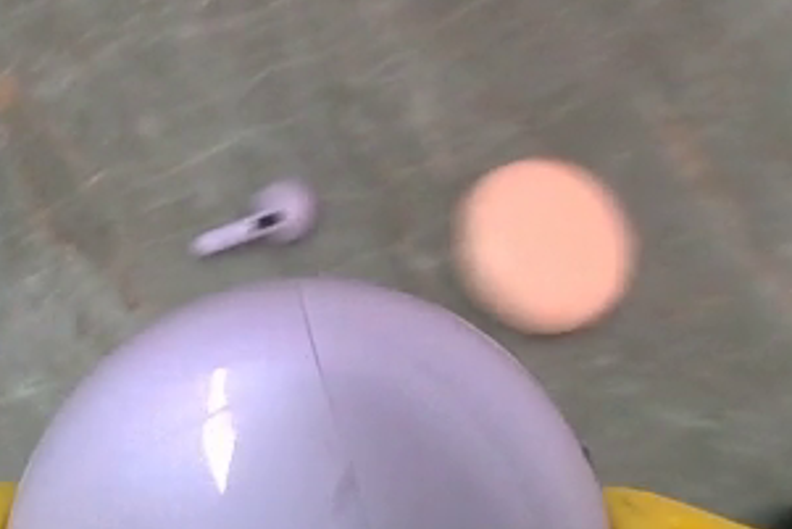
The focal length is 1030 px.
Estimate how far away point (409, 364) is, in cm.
8.1
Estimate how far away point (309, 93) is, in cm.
30.2
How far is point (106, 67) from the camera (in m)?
0.289
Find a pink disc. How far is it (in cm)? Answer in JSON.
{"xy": [545, 243], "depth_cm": 28.0}
